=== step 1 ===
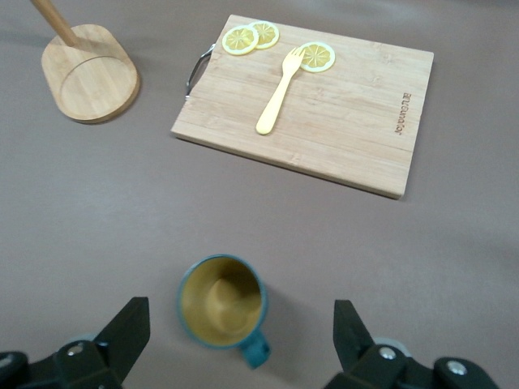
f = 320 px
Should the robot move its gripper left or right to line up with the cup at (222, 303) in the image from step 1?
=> Left
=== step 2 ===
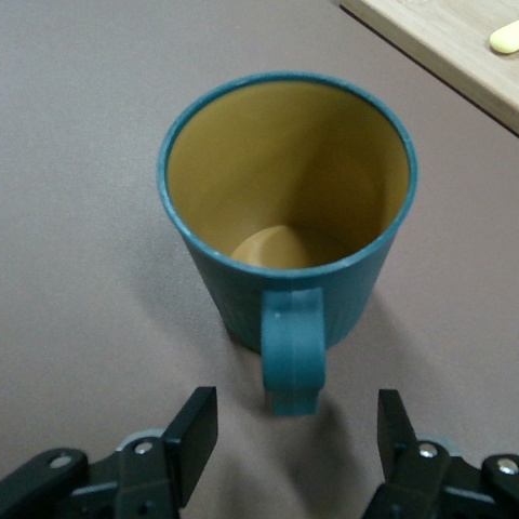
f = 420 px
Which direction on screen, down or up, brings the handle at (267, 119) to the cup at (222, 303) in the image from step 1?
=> Down
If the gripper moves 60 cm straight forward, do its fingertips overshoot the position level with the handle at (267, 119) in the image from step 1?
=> Yep
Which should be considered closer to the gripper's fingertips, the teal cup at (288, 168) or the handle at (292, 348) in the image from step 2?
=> The handle
